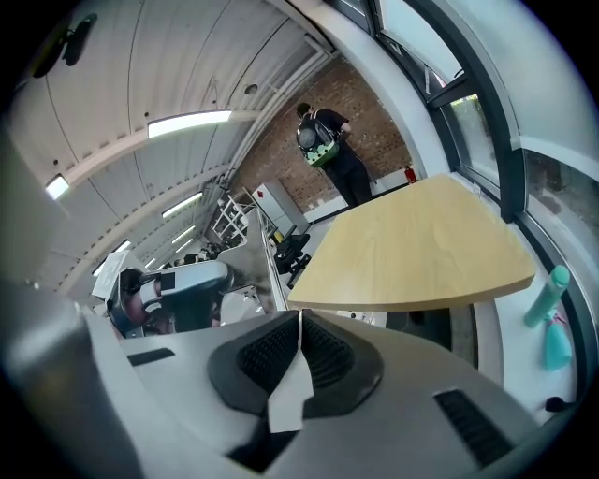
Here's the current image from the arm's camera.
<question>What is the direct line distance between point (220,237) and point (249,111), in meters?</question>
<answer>Roughly 4.793 meters in a straight line.</answer>
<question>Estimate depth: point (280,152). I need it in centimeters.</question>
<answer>Estimated at 289.0 centimeters.</answer>
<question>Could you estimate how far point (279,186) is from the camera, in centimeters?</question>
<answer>Close to 328.1 centimeters.</answer>
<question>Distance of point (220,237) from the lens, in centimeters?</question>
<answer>Point (220,237) sits about 555.7 centimeters away.</answer>
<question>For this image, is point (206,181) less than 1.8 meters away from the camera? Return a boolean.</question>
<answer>False</answer>
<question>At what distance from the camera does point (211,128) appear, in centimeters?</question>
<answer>Approximately 201.1 centimeters.</answer>
